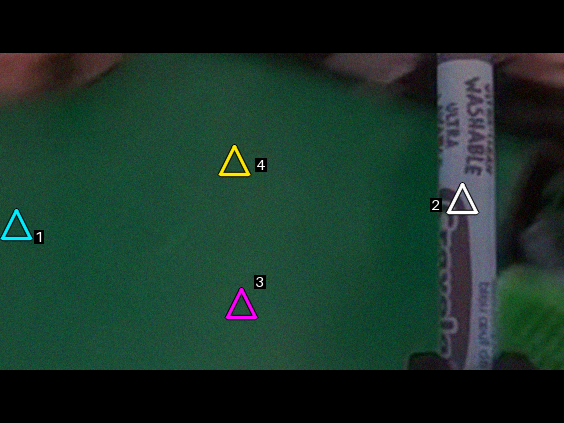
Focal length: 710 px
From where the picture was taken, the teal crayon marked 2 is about 105 mm away.
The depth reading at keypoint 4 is 454 mm.
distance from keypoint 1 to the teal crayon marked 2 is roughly 338 mm
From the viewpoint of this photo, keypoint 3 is 365 mm away.
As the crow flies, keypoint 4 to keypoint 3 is 118 mm.
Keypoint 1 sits 400 mm from the camera.
